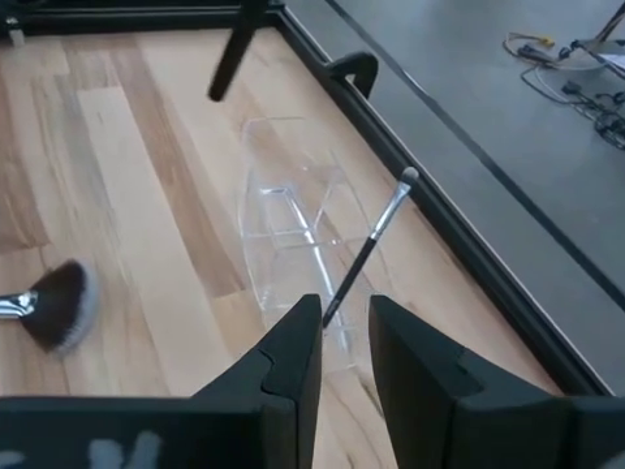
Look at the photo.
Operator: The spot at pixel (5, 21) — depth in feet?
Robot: About 1.4 feet.
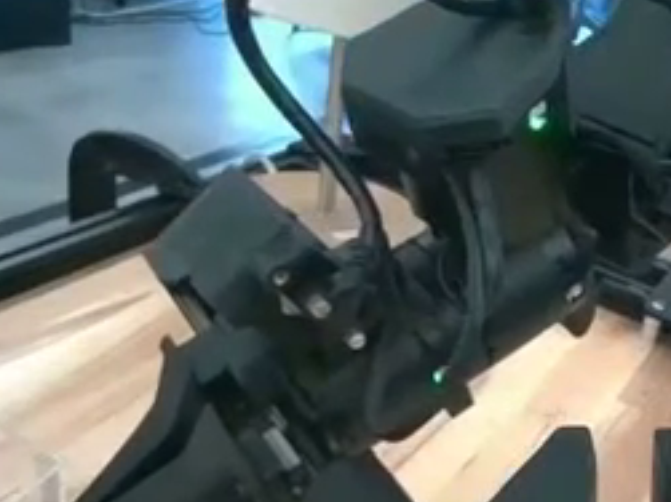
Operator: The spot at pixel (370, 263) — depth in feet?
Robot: About 0.8 feet.
